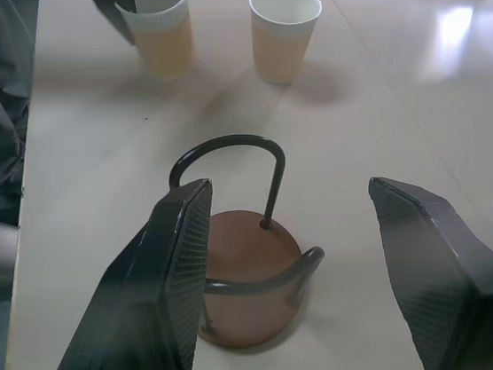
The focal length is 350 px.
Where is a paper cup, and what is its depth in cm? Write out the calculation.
Pixel: (160, 26)
Endpoints: (129, 27), (190, 21)
Size in the image = sqrt((190 - 129)**2 + (27 - 21)**2) = 61 px
True size ~ 5.8 cm
Depth = focal length * true size / size in the image = 350 * 5.8 / 61 = 33.3 cm
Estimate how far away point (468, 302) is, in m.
0.060
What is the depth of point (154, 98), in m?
0.373
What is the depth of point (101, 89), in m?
0.375
